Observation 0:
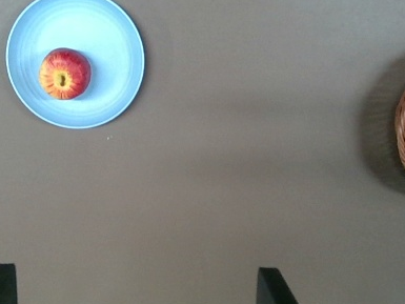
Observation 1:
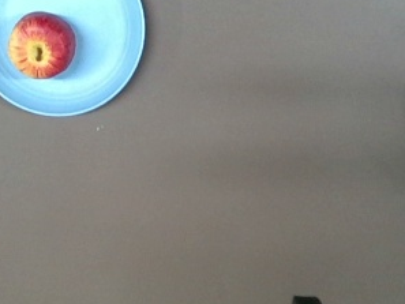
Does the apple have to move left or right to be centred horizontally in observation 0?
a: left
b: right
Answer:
b
